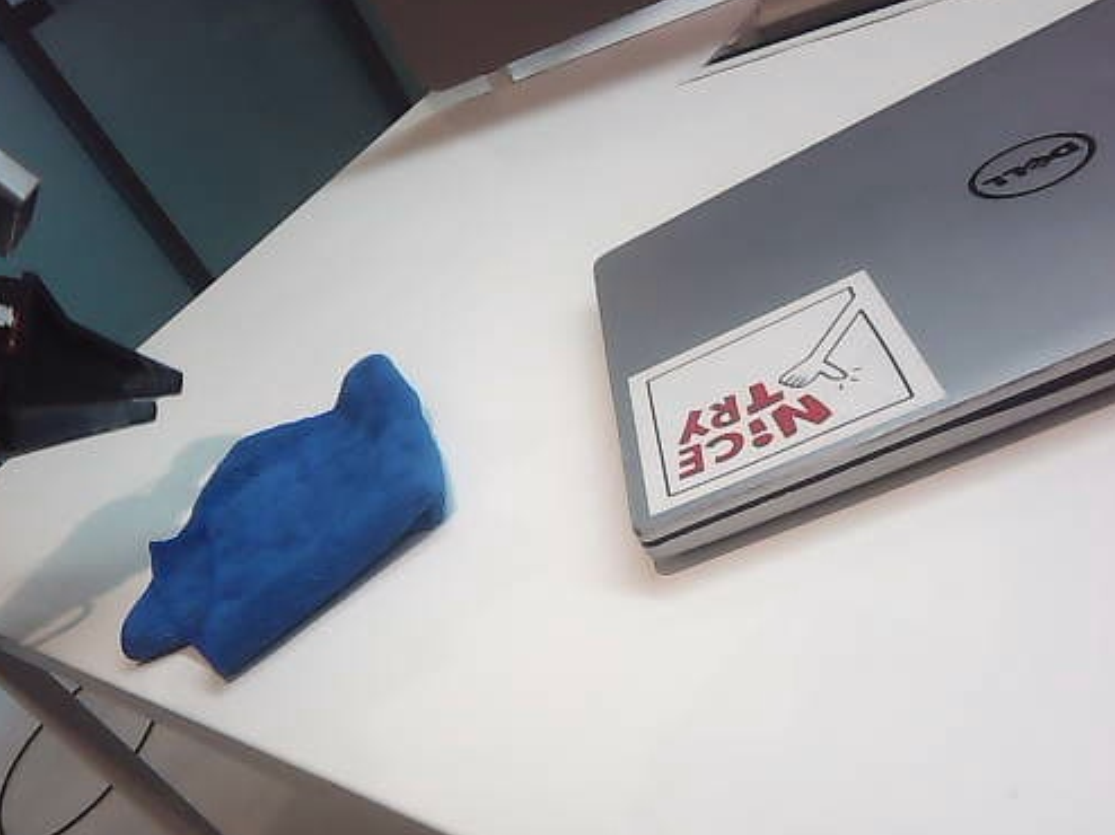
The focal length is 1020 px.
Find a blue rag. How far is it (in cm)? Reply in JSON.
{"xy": [308, 499], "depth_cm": 49.7}
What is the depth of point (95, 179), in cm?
309.9
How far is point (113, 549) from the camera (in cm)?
60.8
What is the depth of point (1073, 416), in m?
0.290
